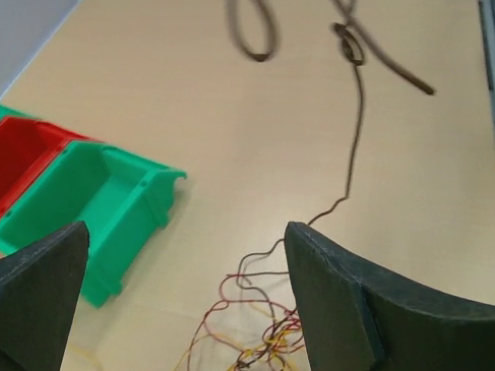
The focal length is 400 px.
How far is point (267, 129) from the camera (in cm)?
50.5
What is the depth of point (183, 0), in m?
0.733
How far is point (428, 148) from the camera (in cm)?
44.2
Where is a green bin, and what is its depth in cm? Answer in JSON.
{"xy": [98, 184], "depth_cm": 49.2}
